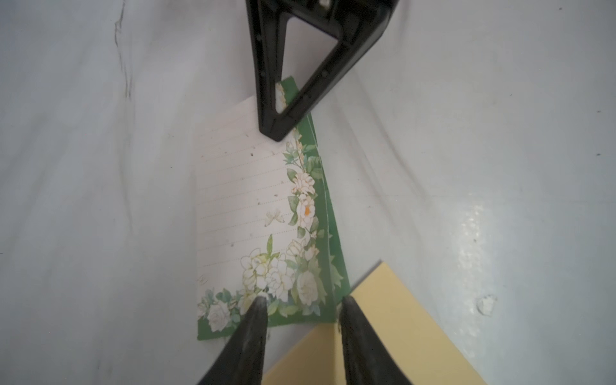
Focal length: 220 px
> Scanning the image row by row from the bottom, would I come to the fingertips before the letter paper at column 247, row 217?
yes
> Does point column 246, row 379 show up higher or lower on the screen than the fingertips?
lower
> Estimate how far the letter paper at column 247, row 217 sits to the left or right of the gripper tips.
36mm left
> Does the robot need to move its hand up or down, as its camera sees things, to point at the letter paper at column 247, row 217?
up
